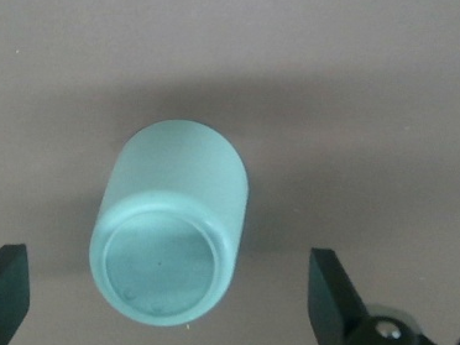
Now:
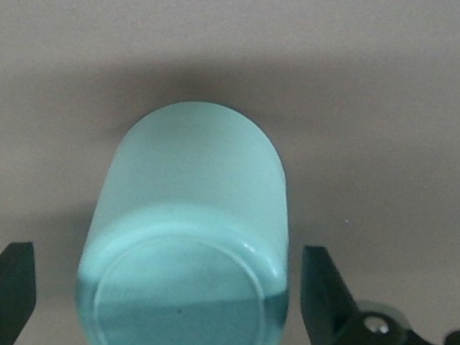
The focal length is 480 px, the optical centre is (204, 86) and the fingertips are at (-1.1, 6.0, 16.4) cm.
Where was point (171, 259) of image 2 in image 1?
[154, 228]
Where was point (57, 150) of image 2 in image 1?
[72, 157]
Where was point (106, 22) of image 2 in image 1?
[109, 61]
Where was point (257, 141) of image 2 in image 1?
[222, 149]
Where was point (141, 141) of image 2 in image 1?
[135, 149]
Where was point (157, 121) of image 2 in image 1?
[147, 135]
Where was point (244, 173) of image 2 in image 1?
[208, 172]
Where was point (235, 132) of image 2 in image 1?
[205, 143]
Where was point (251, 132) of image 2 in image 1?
[218, 143]
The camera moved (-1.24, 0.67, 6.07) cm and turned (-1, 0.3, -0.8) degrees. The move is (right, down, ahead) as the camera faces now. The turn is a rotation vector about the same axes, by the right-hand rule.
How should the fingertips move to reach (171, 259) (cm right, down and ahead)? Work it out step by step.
Same point in image 1: (154, 228)
Lens distortion: small
Without the rotation = (154, 228) rotated by (1, -0.3, 0.8) degrees = (150, 218)
Disparity in y = 218 - 259 = -41 px
Pixels from centre = 218 - 86 = 132 px
Depth = (focal length * move down - pixels from centre * move ahead) / disparity = (480 * 0.67 - 132 * 6.07) / (-41) = (321.6 - 801.24) / (-41) = -479.64 / (-41) = 11.7 cm
Right of the camera = (x - centre x) * depth / focal length = (171 - 204) * 11.7 / 480 = -0.8 cm
Down from the camera = (y - centre y) * depth / focal length = (259 - 86) * 11.7 / 480 = 4.2 cm
From the fingertips = (right, down, depth) - fingertips = (-0.8, 4.2, 11.7) - (-1.1, 6.0, 16.4) = (0.3, -1.8, -4.7) cm
Is that point where the fingertips would close? no
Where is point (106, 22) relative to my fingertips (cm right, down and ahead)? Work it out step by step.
Same point in image 1: (109, 61)
Lens distortion: small
Without the rotation = (109, 61) rotated by (1, -0.3, 0.8) degrees = (107, 51)
Disparity in y = 51 - 22 = 29 px
Pixels from centre = 51 - 86 = -35 px
Depth = (focal length * move down - pixels from centre * move ahead) / disparity = (480 * 0.67 - (-35) * 6.07) / 29 = (321.6 - (-212.45)) / 29 = 534.05 / 29 = 18.4 cm
Right of the camera = (x - centre x) * depth / focal length = (106 - 204) * 18.4 / 480 = -3.8 cm
Down from the camera = (y - centre y) * depth / focal length = (22 - 86) * 18.4 / 480 = -2.5 cm
From the fingertips = (right, down, depth) - fingertips = (-3.8, -2.5, 18.4) - (-1.1, 6.0, 16.4) = (-2.7, -8.5, 2.0) cm
Is that point where the fingertips would close? no
